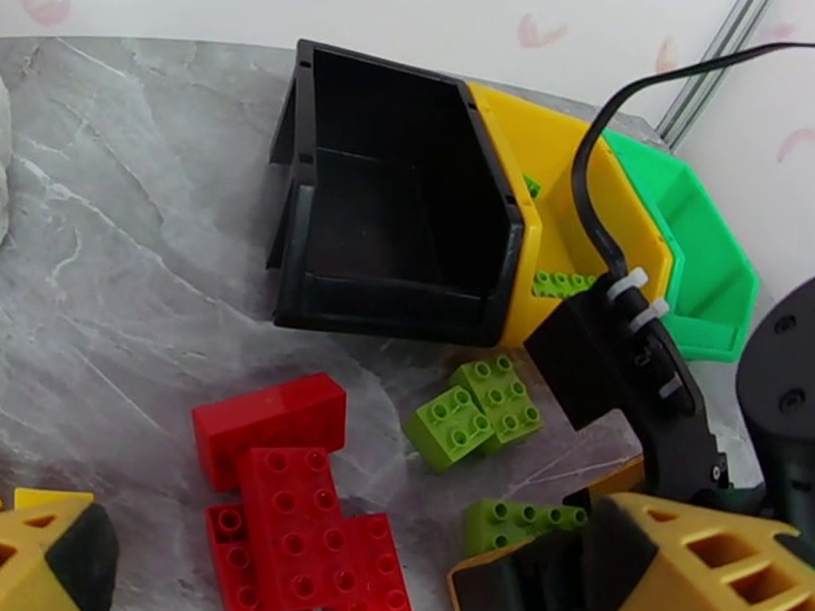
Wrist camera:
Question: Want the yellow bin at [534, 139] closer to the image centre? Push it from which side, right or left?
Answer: Right

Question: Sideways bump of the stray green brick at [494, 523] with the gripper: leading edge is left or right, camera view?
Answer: Right

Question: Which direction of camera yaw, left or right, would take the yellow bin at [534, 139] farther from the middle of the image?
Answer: Left

